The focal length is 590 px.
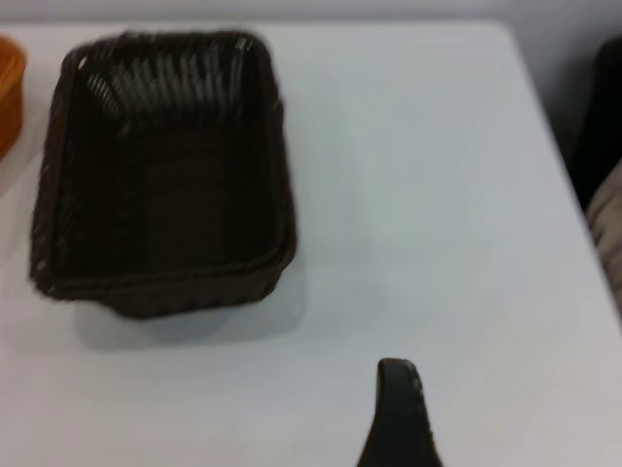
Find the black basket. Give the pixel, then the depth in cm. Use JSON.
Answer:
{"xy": [160, 175], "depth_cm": 57.7}

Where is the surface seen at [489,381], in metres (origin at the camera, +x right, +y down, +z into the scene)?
(0.147, 0.115, 0.477)

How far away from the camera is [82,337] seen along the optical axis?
49.1 cm

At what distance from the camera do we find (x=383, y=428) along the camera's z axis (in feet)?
0.31

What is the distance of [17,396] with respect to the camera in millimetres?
466

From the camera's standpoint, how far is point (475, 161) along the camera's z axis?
0.60 meters

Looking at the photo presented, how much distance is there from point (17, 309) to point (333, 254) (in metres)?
0.28

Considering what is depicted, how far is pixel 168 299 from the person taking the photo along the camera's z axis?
44.8 cm

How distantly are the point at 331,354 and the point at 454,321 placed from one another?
0.11 m

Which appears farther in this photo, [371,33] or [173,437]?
[371,33]

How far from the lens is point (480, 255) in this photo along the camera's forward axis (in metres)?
0.54

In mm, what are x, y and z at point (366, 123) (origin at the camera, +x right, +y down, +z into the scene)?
(64, -122, 623)

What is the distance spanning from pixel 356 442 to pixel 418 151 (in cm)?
29.8

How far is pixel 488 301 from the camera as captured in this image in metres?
0.52

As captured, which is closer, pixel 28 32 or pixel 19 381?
pixel 19 381

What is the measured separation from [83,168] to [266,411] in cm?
25.7

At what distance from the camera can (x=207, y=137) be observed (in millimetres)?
605
